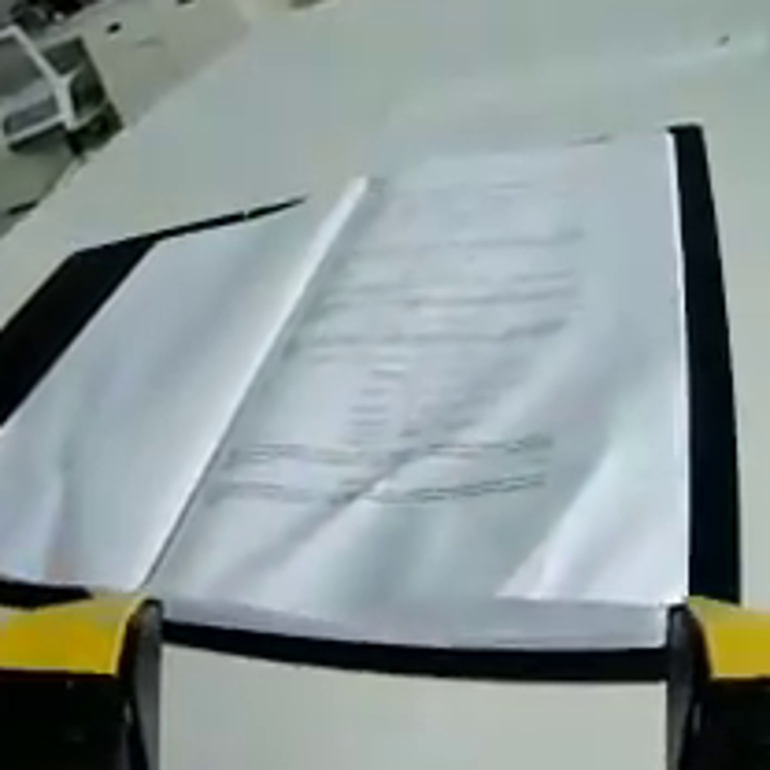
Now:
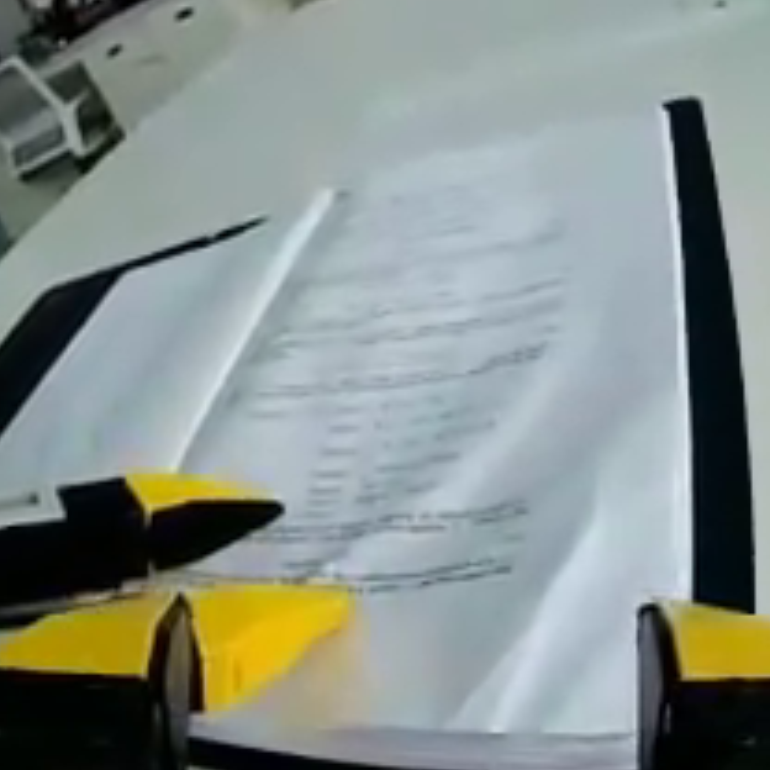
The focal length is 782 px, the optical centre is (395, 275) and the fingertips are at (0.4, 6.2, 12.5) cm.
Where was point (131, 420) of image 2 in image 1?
[184, 369]
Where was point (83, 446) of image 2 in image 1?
[135, 389]
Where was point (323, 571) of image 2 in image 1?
[374, 487]
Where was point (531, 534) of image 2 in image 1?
[556, 461]
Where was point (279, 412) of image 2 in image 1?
[329, 357]
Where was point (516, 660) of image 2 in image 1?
[546, 554]
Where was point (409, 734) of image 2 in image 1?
[443, 617]
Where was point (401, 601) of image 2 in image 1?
[446, 508]
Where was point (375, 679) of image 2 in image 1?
[417, 573]
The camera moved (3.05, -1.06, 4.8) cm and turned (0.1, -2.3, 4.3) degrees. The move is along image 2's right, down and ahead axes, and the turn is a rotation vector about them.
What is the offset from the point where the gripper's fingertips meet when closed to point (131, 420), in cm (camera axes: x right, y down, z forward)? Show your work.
In image 1: (184, 369)
Lens distortion: too large to triangulate
Depth ≈ 33.6 cm
Right of the camera ≈ -12.0 cm
Down from the camera ≈ 6.6 cm
Offset = (right, down, depth) - fingertips = (-12.0, 6.6, 33.6) - (0.4, 6.2, 12.5) = (-12.4, 0.4, 21.1) cm
Would closing now pinch that exact spot? no
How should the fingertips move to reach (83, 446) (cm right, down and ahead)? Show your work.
In image 1: (135, 389)
Lens distortion: too large to triangulate
Depth ≈ 34.0 cm
Right of the camera ≈ -14.6 cm
Down from the camera ≈ 8.0 cm
Offset = (right, down, depth) - fingertips = (-14.6, 8.0, 34.0) - (0.4, 6.2, 12.5) = (-15.0, 1.8, 21.5) cm
Would closing now pinch that exact spot? no
